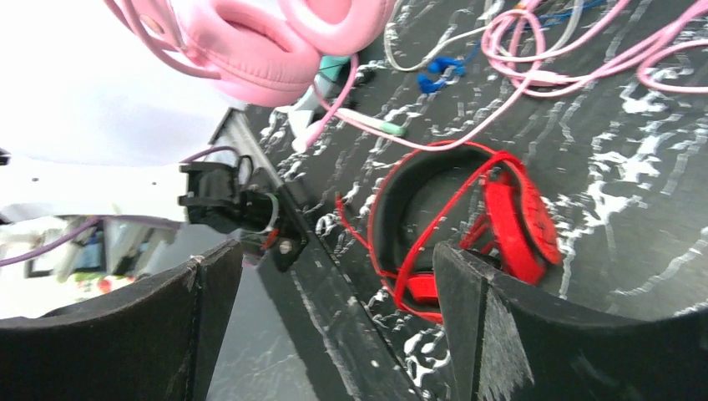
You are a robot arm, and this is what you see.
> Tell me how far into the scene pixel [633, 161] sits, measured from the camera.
283 millimeters
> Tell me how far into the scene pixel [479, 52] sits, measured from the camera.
399 millimeters
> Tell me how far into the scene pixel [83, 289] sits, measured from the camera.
839 millimeters
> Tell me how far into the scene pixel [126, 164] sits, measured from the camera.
733 millimeters
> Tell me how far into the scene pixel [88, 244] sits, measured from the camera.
1215 millimeters
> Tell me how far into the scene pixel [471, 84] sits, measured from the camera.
397 millimeters
